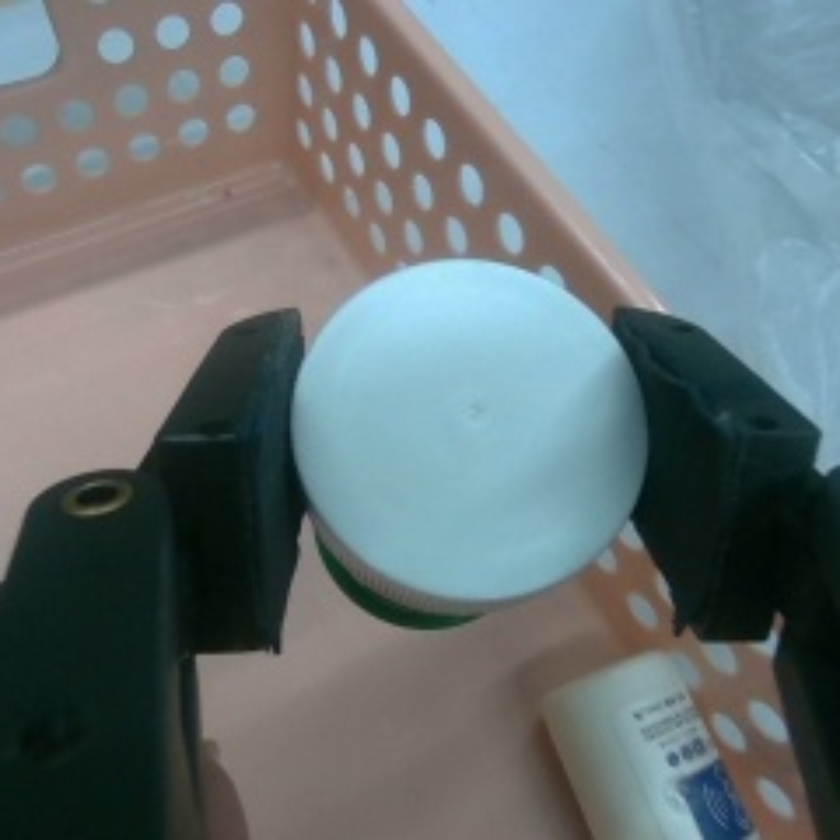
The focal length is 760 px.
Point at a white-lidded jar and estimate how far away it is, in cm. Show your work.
Pixel: (470, 432)
Edge pixels: (412, 267), (522, 595)
Span in pixels = sqrt((522 - 412)^2 + (595 - 267)^2) = 346 px
Actual span ≈ 3.7 cm
Distance = focal length * actual span / span in pixels = 760 * 3.7 / 346 = 8.1 cm
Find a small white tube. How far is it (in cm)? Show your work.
Pixel: (645, 771)
Edge pixels: (580, 799), (707, 740)
Span in pixels = sqrt((707 - 580)^2 + (799 - 740)^2) = 140 px
Actual span ≈ 2.8 cm
Distance = focal length * actual span / span in pixels = 760 * 2.8 / 140 = 15.2 cm
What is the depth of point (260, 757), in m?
0.168
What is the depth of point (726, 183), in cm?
25.9
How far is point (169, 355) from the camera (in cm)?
21.1
